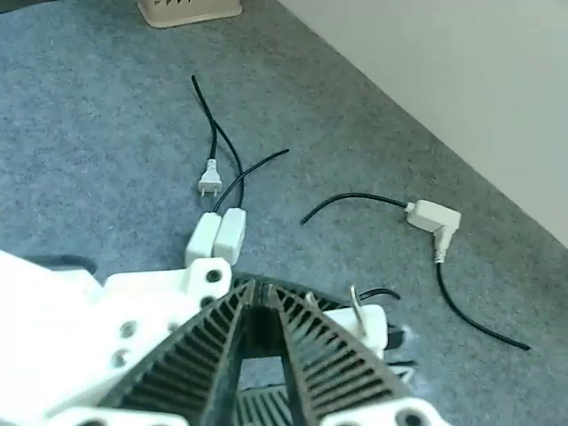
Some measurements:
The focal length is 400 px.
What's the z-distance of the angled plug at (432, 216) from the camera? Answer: 42.5 cm
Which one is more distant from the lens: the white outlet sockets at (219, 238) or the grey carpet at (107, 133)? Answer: the grey carpet
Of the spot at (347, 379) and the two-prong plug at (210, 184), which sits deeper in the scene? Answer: the two-prong plug at (210, 184)
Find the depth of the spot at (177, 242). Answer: 37.8 cm
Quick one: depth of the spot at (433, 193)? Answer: 47.0 cm
